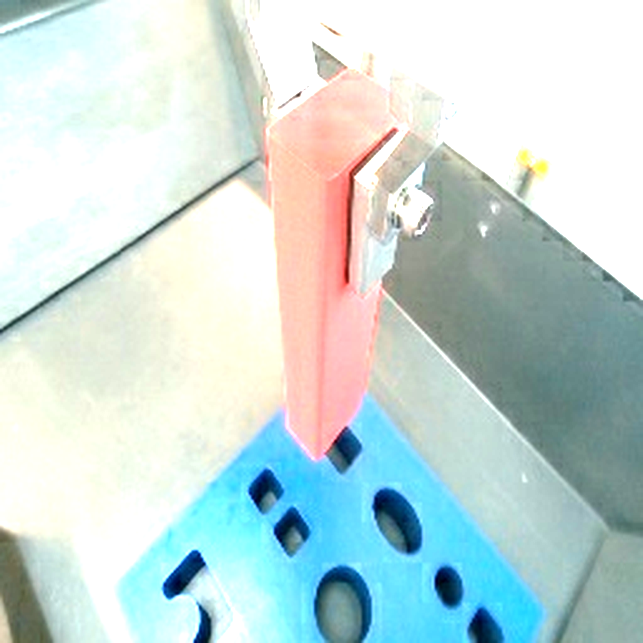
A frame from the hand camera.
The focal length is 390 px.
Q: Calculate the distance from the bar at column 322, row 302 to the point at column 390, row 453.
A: 0.230m.
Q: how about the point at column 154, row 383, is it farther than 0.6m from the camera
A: No.
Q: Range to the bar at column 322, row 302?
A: 0.141m.
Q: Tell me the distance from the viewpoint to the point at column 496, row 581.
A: 0.302m.
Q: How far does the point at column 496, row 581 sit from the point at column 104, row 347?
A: 0.415m.
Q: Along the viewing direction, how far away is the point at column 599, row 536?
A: 0.371m.
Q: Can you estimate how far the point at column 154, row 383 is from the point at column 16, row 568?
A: 0.160m.
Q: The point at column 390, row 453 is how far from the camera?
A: 0.342m.
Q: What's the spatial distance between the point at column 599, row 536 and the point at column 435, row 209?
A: 0.283m.
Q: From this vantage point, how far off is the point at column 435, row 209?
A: 0.400m.
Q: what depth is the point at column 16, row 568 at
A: 0.321m.
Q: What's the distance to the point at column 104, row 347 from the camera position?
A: 0.430m.
